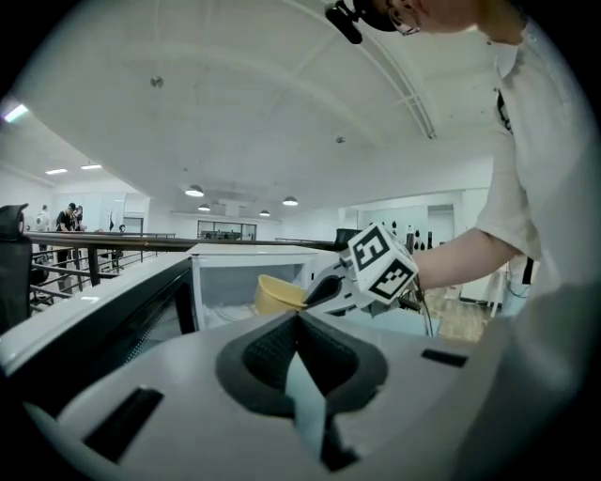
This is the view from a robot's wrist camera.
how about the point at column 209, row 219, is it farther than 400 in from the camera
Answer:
no
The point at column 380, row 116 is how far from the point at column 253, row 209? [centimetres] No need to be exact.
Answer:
573
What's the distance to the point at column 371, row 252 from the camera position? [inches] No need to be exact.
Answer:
7
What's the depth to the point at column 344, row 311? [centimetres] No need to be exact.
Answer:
20
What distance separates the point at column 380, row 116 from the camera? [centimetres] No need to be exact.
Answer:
212
